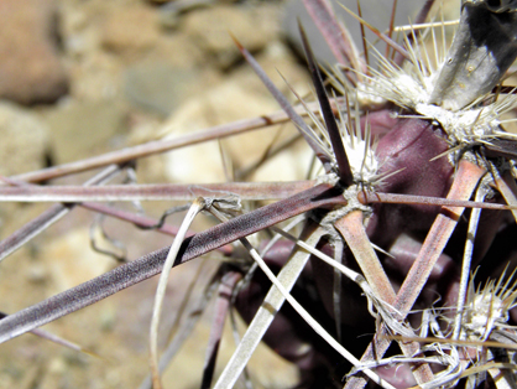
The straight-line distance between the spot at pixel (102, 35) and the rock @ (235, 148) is 5cm.
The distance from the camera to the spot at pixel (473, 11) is 12cm.
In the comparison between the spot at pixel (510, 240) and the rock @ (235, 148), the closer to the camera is the spot at pixel (510, 240).
